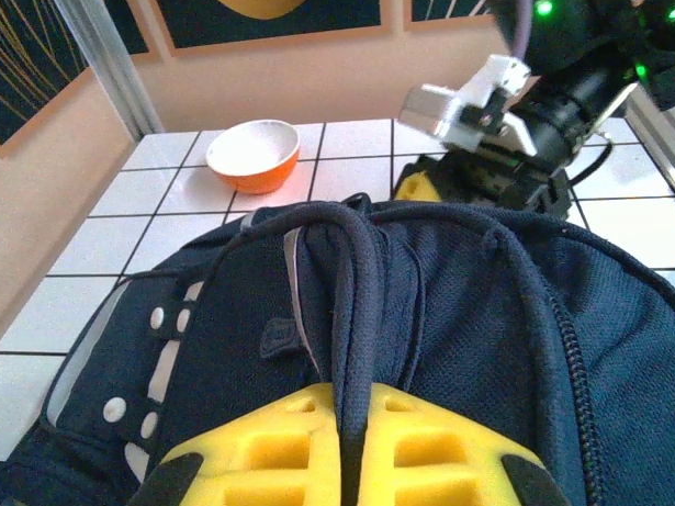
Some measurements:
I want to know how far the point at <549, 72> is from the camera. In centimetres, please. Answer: 27.3 cm
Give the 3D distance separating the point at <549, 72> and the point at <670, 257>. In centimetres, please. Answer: 25.0 cm
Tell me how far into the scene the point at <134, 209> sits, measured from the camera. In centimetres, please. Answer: 56.5 cm
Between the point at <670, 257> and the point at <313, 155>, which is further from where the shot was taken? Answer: The point at <313, 155>
